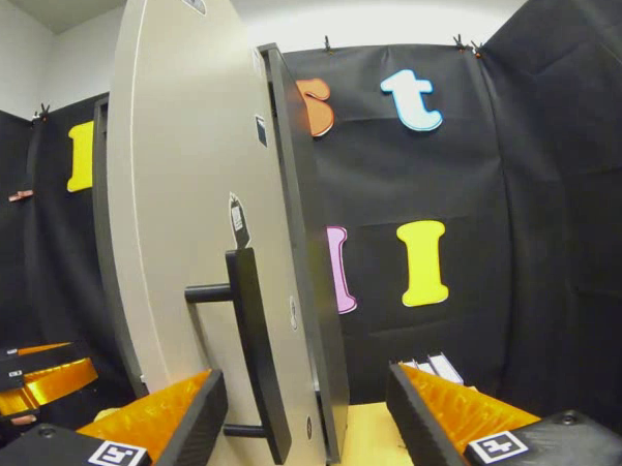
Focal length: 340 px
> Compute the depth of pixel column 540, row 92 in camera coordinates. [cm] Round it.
Close to 77 cm.
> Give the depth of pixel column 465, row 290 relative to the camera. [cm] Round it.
Close to 98 cm.
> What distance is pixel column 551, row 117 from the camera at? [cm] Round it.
76 cm or so.
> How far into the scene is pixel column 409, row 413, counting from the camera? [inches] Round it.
4 in or so.
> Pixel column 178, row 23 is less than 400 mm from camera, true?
Yes.
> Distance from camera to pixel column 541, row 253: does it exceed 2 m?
No.
